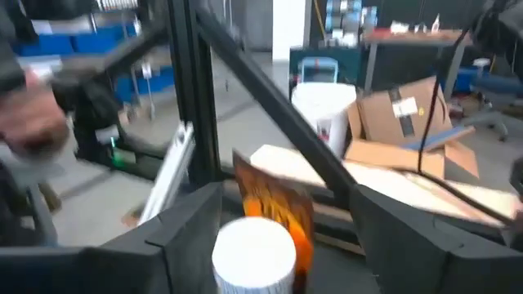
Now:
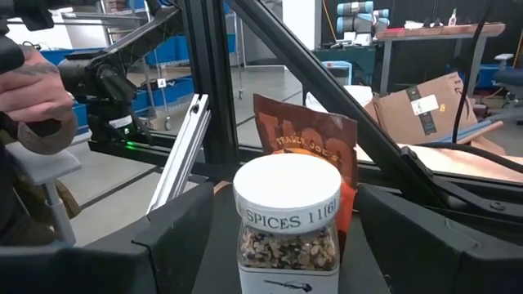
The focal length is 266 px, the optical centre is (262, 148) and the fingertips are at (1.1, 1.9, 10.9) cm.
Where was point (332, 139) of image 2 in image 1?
[296, 205]
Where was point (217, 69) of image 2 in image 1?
[201, 100]
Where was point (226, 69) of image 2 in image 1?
[210, 99]
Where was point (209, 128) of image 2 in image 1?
[194, 153]
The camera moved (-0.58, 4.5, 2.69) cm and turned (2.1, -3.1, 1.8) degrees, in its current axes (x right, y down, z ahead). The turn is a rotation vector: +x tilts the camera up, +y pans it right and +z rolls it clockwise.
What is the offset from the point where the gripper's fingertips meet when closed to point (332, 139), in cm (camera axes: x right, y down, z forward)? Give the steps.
Same point in image 1: (296, 205)
Lens distortion: small
Corrected for the turn = (296, 205) rotated by (-2.1, 3.1, -1.8) degrees = (313, 214)
Disparity in y = 214 - 139 = 75 px
Pixels from centre = 214 - 148 = 66 px
Depth = (focal length * move down - pixels from centre * move ahead) / disparity = (266 * 4.5 - 66 * 2.69) / 75 = (1197 - 177.54) / 75 = 1019.46 / 75 = 13.6 cm
Right of the camera = (x - centre x) * depth / focal length = (332 - 262) * 13.6 / 266 = 3.6 cm
Down from the camera = (y - centre y) * depth / focal length = (139 - 148) * 13.6 / 266 = -0.5 cm
Offset = (right, down, depth) - fingertips = (3.6, -0.5, 13.6) - (1.1, 1.9, 10.9) = (2.5, -2.4, 2.7) cm
If I closed now, would that point be between the fingertips? no
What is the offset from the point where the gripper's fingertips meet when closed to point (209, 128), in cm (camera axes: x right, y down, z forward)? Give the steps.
Same point in image 1: (194, 153)
Lens distortion: small
Corrected for the turn = (194, 153) rotated by (-2.1, 3.1, -1.8) degrees = (209, 165)
Disparity in y = 165 - 128 = 37 px
Pixels from centre = 165 - 148 = 17 px
Depth = (focal length * move down - pixels from centre * move ahead) / disparity = (266 * 4.5 - 17 * 2.69) / 37 = (1197 - 45.73) / 37 = 1151.27 / 37 = 31.1 cm
Right of the camera = (x - centre x) * depth / focal length = (209 - 262) * 31.1 / 266 = -6.2 cm
Down from the camera = (y - centre y) * depth / focal length = (128 - 148) * 31.1 / 266 = -2.3 cm
Offset = (right, down, depth) - fingertips = (-6.2, -2.3, 31.1) - (1.1, 1.9, 10.9) = (-7.3, -4.2, 20.2) cm
If I closed now, would that point be between the fingertips? no
